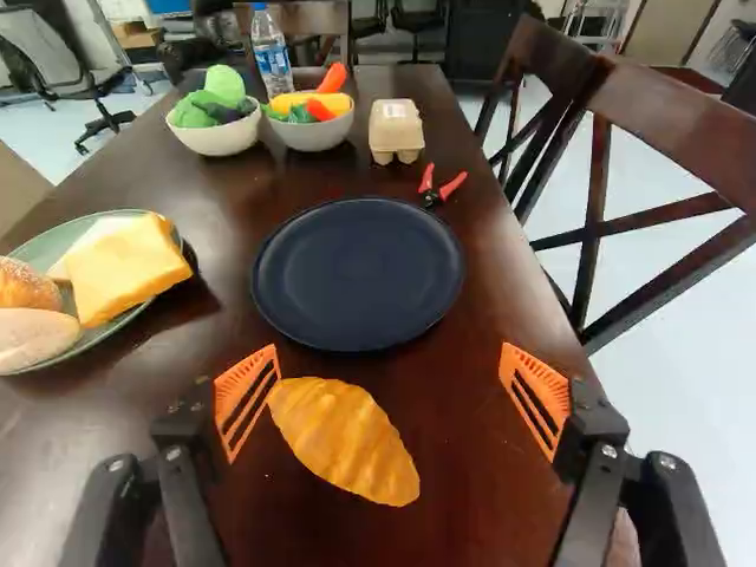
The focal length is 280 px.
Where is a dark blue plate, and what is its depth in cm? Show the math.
Pixel: (356, 277)
Edge pixels: (252, 275), (463, 275)
Apparent size = 463 - 252 = 211 px
Actual size: about 25.6 cm
Depth = focal length * actual size / apparent size = 280 * 25.6 / 211 = 34.0 cm
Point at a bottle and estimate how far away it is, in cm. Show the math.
Pixel: (268, 41)
Edge pixels: (254, 52), (285, 45)
Apparent size = sqrt((285 - 254)^2 + (52 - 45)^2) = 32 px
Actual size: about 5.7 cm
Depth = focal length * actual size / apparent size = 280 * 5.7 / 32 = 49.9 cm
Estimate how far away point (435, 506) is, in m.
0.21
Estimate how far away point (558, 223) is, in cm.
143.5
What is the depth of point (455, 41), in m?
2.60
